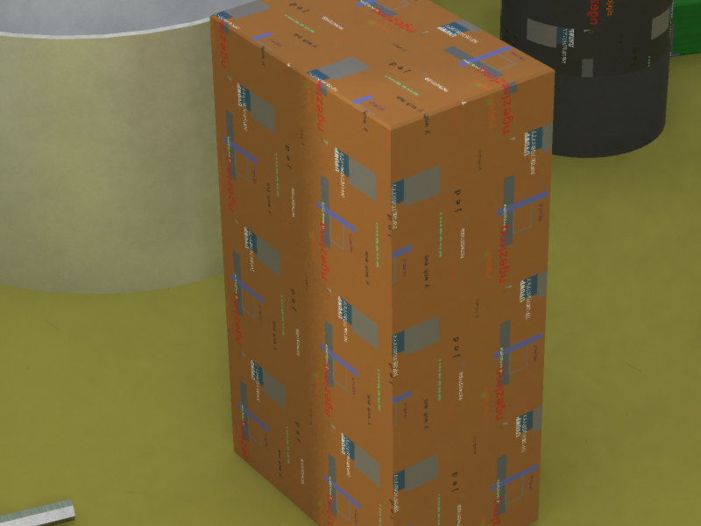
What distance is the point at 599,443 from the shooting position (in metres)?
0.787

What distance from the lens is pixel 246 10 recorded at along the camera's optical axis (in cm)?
69.5

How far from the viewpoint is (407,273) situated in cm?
65.8

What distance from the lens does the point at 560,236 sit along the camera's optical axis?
90.9 centimetres

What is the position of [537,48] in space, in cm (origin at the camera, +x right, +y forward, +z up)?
(8.1, 94.6, 9.3)

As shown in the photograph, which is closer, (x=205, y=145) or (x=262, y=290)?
(x=262, y=290)

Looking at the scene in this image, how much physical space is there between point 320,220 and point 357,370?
50 millimetres

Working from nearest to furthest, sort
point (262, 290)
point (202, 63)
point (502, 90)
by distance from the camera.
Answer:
point (502, 90), point (262, 290), point (202, 63)

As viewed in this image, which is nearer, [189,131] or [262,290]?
[262,290]

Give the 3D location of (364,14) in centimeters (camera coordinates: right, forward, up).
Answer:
(0.4, 69.2, 7.9)

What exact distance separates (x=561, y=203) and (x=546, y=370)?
0.410 ft

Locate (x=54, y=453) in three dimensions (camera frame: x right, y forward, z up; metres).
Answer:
(-0.107, 0.787, -0.069)

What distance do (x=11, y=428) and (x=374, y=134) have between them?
0.233 metres

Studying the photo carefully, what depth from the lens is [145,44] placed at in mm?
819

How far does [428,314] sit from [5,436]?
7.92 inches

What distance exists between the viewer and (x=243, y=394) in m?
0.764

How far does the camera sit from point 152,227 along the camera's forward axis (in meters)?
0.863

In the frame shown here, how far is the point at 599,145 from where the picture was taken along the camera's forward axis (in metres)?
0.962

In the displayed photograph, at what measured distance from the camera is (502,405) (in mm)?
711

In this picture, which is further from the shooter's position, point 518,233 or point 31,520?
point 31,520

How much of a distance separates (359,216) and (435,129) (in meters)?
0.039

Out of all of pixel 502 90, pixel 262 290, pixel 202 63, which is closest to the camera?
pixel 502 90

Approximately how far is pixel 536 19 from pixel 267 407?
0.266m
